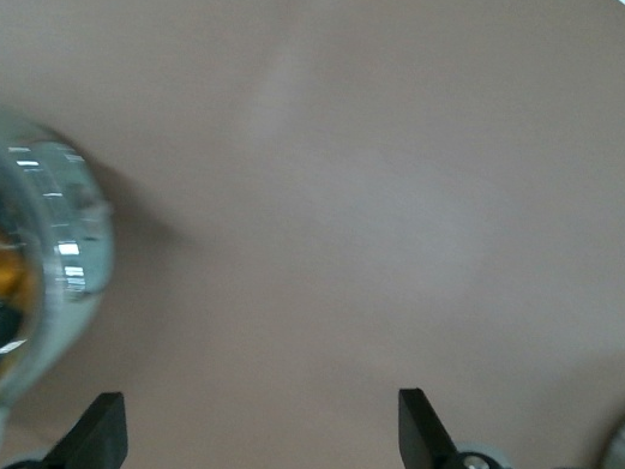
Estimate the camera's range to the spot at (362,17). Tell me briefly.
Answer: The spot at (362,17) appears at a camera distance of 419 mm.
For this image, determine the depth of the spot at (425,389). Tell me briefly.
Answer: The camera is separated from the spot at (425,389) by 490 mm.
Estimate depth: the spot at (365,121). Tell me briefly.
Answer: From the lens, the spot at (365,121) is about 435 mm away.
Using depth, how far is the spot at (362,17) from the spot at (425,389)? Tell me briefly.
Answer: The 3D distance between the spot at (362,17) and the spot at (425,389) comes to 373 mm.
the depth at the spot at (216,293)? Tell me briefly.
Answer: The camera is separated from the spot at (216,293) by 434 mm.
I'd like the distance from the camera to the spot at (317,47). Tell me briefly.
Answer: The spot at (317,47) appears at a camera distance of 416 mm.
